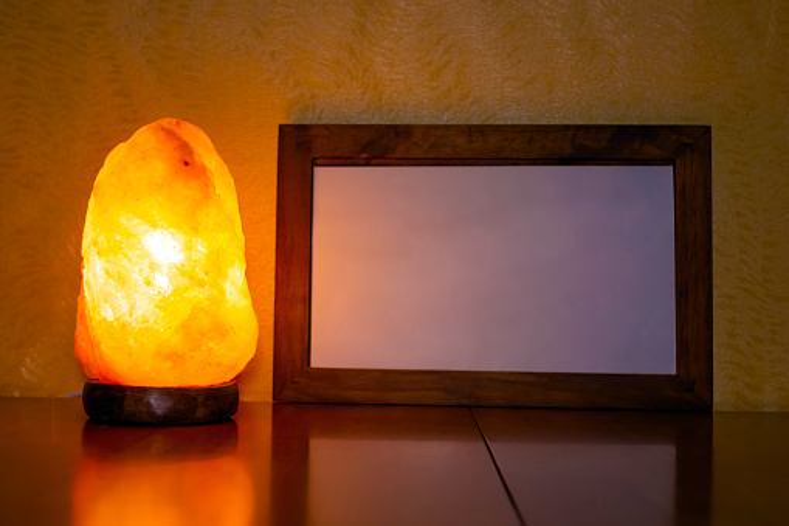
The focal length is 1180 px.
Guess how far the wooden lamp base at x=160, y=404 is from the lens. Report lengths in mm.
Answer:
800
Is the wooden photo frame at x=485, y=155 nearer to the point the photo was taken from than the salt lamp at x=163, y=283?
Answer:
no
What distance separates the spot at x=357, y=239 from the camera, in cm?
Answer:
94.6
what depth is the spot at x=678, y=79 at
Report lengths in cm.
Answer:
95.4
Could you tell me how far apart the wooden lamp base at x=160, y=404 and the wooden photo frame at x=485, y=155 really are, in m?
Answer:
0.325
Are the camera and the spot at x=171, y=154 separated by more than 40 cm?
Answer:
yes
